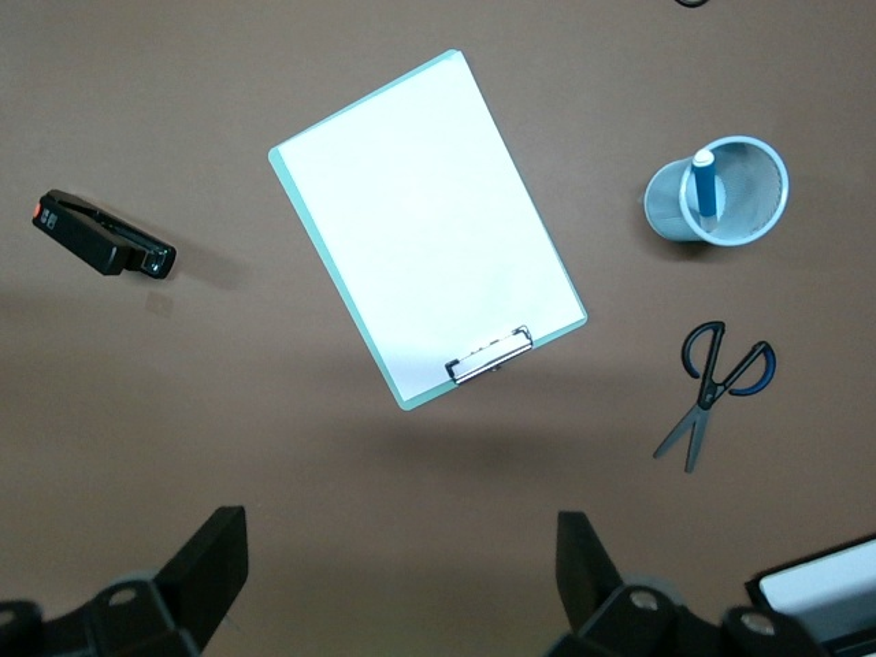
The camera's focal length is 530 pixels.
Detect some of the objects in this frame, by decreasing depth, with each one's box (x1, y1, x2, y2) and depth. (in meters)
- scissors: [653, 320, 776, 474], 0.560 m
- light blue clipboard: [268, 51, 587, 411], 0.546 m
- black stapler: [33, 189, 177, 279], 0.481 m
- light blue cup: [643, 136, 790, 246], 0.480 m
- blue marker: [693, 149, 719, 231], 0.426 m

